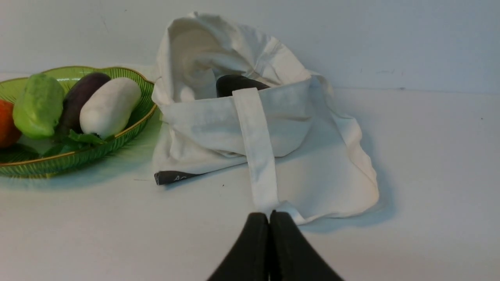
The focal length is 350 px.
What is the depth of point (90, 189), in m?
0.350
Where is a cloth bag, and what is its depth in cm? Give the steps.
Location: (226, 132)
Edge pixels: (153, 90), (361, 148)
Apparent size = √((361 − 153)² + (148 − 90)²) = 216 px
Actual size ≈ 24.6 cm
Distance = focal length × actual size ÷ apparent size = 350 × 24.6 ÷ 216 = 39.9 cm
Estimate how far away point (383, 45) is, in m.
0.518
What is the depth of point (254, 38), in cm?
48.7
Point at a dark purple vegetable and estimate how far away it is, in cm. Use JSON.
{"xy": [87, 85], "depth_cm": 43.8}
